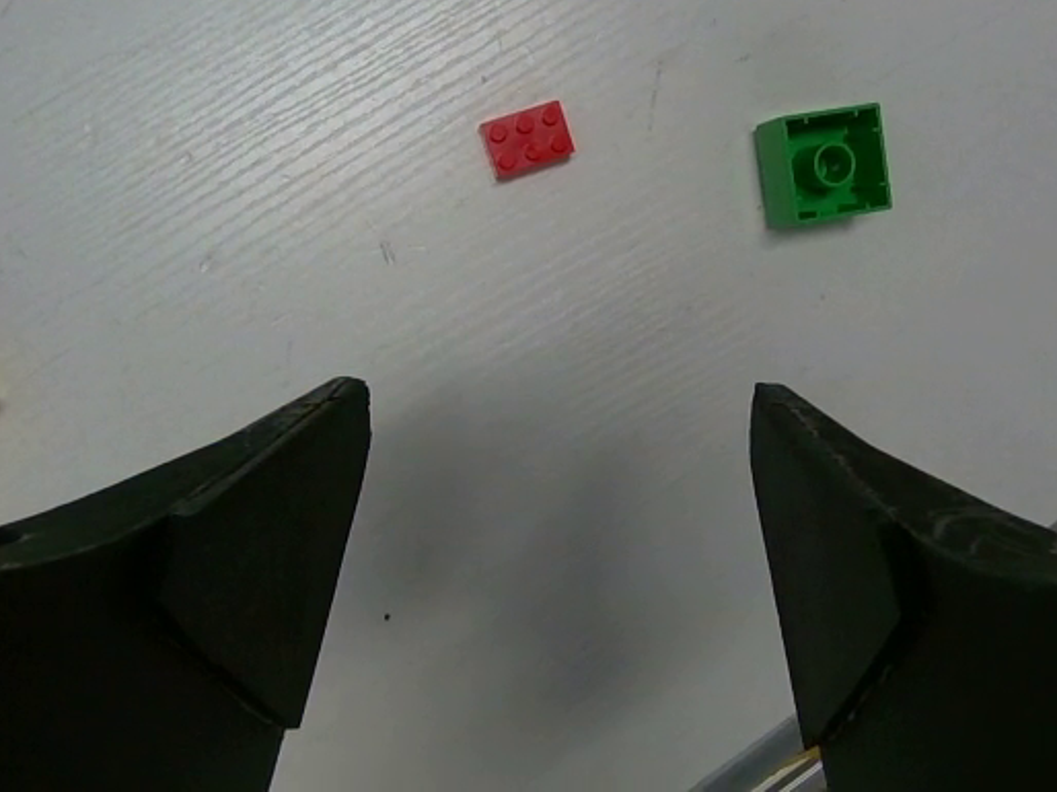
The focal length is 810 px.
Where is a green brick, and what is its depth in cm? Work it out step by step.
Location: (821, 163)
Edge pixels: (761, 176), (885, 157)
Size in pixels = sqrt((885 - 761)^2 + (176 - 157)^2) = 125 px
Real size ≈ 3.7 cm
Distance = focal length * real size / size in pixels = 810 * 3.7 / 125 = 24.0 cm
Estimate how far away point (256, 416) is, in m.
0.232
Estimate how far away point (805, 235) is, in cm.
25.9
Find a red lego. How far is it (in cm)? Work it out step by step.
Location: (525, 142)
Edge pixels: (488, 153), (566, 127)
Size in pixels = sqrt((566 - 488)^2 + (153 - 127)^2) = 82 px
Real size ≈ 2.4 cm
Distance = focal length * real size / size in pixels = 810 * 2.4 / 82 = 23.7 cm
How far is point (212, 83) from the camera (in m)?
0.223
